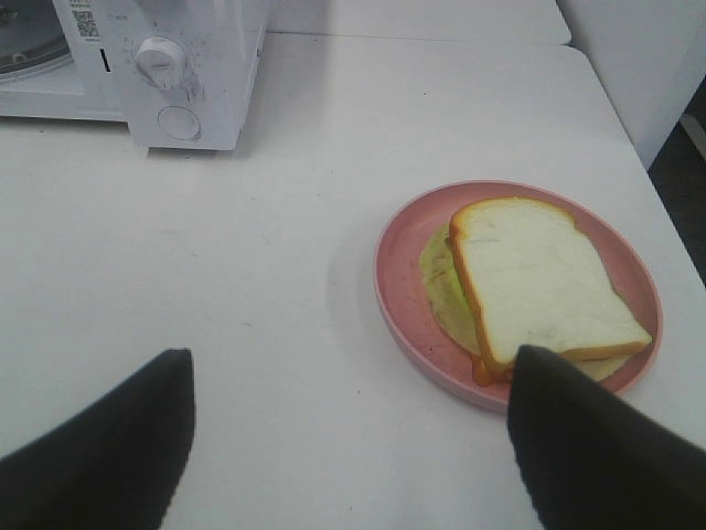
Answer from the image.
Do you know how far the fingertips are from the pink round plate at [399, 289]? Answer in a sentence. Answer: Measured at the fingertips, my distance to the pink round plate is 0.307 m.
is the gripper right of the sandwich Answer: no
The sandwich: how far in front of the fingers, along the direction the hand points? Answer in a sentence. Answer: To be level with the sandwich, the gripper must still advance 0.243 m.
